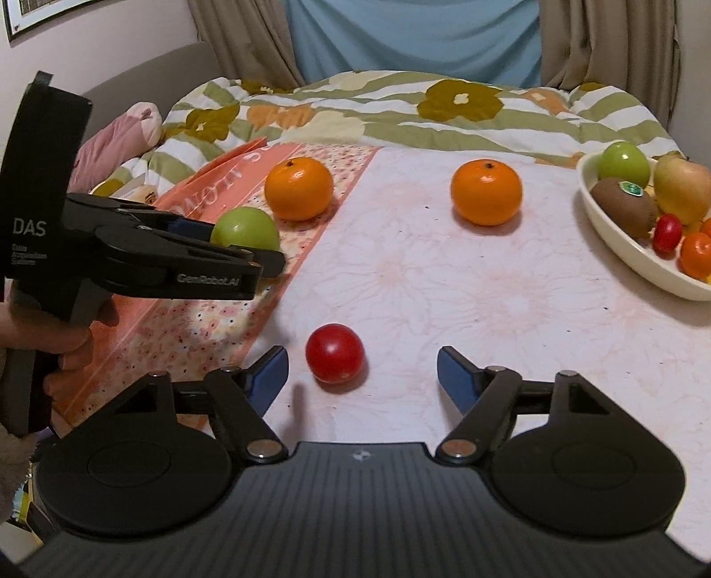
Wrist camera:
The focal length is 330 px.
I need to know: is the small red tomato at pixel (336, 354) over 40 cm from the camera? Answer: No.
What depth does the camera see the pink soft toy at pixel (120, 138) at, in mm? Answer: 758 mm.
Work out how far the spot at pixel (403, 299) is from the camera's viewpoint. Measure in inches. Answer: 8.3 in.
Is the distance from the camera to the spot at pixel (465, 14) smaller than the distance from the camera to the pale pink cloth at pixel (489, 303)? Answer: No.
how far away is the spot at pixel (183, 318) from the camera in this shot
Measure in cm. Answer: 22.5 cm.
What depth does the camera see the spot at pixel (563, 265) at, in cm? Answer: 20.8 cm.
